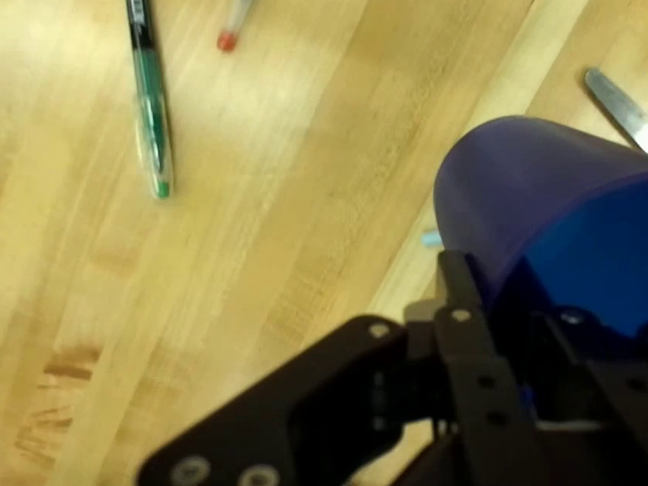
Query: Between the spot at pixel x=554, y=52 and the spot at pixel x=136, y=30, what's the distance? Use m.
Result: Approximately 0.220 meters.
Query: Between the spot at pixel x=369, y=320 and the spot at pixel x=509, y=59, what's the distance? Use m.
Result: Approximately 0.234 meters.
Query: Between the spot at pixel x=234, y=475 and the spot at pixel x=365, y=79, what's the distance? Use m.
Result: Approximately 0.256 meters.
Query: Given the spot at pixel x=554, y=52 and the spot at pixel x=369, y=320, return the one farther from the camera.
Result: The spot at pixel x=554, y=52.
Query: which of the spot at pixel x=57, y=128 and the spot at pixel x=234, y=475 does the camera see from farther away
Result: The spot at pixel x=57, y=128.
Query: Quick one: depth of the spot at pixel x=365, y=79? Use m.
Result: Approximately 0.306 meters.
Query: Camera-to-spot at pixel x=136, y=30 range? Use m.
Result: Approximately 0.289 meters.
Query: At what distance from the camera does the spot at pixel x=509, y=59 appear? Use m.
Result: Approximately 0.301 meters.
